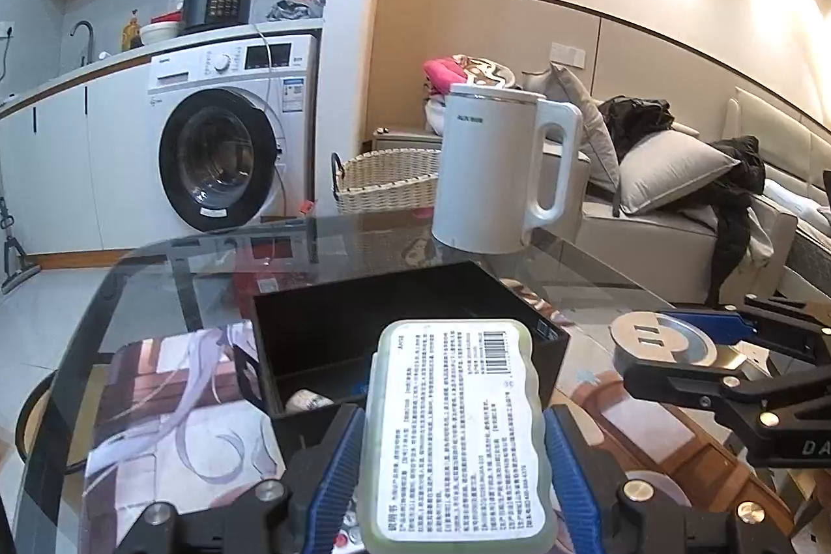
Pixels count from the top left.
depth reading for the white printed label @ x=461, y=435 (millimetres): 109
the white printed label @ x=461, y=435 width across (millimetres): 42
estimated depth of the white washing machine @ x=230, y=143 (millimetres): 1155
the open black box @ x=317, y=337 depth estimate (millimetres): 281
